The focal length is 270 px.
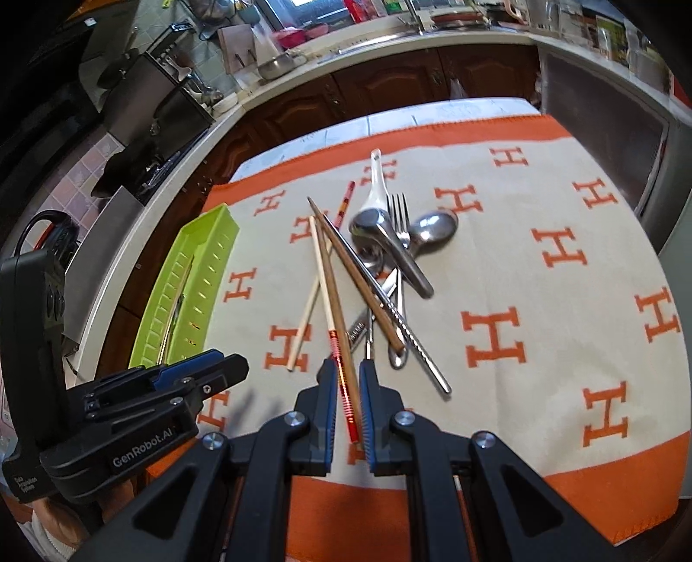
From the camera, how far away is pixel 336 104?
75.6cm

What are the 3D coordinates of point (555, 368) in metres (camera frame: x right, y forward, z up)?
(0.147, 0.139, -0.051)

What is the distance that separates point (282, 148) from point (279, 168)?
4.94 inches

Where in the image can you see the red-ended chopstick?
(344,376)

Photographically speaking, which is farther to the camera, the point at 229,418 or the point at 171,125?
the point at 171,125

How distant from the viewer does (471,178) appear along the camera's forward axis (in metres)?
0.256

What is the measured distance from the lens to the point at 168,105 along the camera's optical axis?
0.589 m

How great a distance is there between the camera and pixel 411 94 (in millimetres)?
700

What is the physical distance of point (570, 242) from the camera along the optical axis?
17.5 centimetres

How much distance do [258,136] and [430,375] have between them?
1.037 metres

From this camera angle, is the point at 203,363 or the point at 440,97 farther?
the point at 440,97

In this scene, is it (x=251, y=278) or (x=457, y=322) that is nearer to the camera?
(x=457, y=322)

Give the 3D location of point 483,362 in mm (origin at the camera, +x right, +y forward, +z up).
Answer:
(96, 165, -46)

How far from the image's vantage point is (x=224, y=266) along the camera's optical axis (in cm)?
33.6

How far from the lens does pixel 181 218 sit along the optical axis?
0.537m

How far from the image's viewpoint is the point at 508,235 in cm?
20.5

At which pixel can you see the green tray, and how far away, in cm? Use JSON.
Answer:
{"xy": [216, 229], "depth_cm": 32.4}

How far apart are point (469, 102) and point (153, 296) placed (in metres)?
0.643

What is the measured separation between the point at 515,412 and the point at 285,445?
15.2cm
